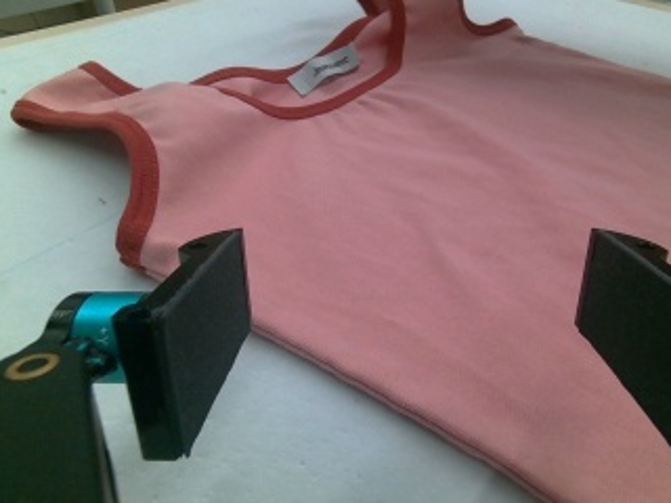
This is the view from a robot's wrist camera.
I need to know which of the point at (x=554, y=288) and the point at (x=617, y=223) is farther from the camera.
The point at (x=617, y=223)

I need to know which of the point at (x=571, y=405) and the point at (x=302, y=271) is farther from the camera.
The point at (x=302, y=271)

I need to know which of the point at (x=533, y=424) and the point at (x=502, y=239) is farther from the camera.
The point at (x=502, y=239)

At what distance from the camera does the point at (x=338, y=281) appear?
16.4 cm

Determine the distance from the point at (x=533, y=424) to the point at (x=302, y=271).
9.1 cm

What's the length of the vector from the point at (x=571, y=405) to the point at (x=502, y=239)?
7.3 cm

